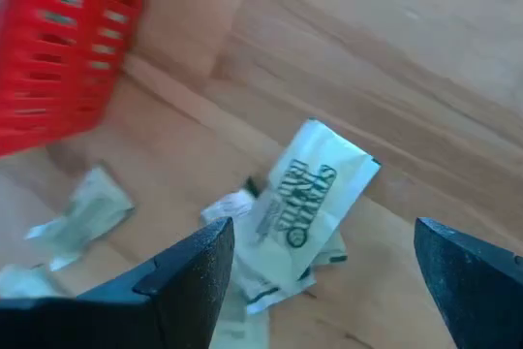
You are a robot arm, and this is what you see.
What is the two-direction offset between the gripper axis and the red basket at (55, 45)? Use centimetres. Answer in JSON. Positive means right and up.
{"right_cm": -9.3, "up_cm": 6.0}

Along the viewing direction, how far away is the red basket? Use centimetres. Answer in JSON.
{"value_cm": 10.6}

